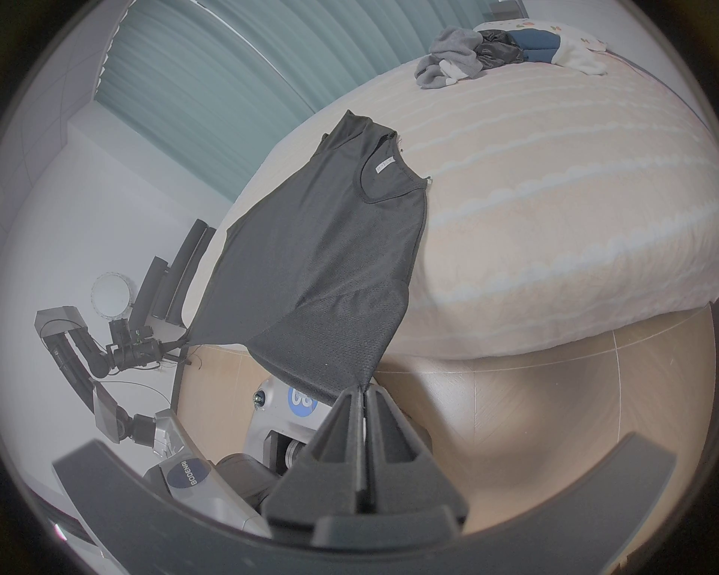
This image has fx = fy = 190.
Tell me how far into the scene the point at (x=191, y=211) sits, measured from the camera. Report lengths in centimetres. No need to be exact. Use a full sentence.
In camera coordinates, the point at (x=191, y=211) has a depth of 179 centimetres.
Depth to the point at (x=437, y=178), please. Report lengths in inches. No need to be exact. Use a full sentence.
The point at (x=437, y=178) is at a depth of 8 inches.
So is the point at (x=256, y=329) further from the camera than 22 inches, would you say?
Nope
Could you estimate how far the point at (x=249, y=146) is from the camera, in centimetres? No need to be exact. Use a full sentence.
The camera sees the point at (x=249, y=146) at a depth of 152 centimetres.
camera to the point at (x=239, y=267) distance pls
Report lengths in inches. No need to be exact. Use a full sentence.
The depth of the point at (x=239, y=267) is 15 inches.
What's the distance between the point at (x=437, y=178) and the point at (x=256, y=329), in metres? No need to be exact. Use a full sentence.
The point at (x=437, y=178) and the point at (x=256, y=329) are 0.30 metres apart.
